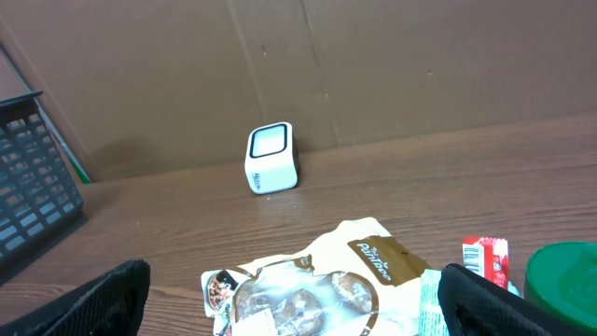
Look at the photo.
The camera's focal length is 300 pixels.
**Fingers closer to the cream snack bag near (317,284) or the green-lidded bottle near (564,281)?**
green-lidded bottle

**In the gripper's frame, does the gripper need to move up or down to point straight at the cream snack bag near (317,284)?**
down

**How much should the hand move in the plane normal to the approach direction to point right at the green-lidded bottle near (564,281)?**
right by 0.152 m, then down by 0.059 m

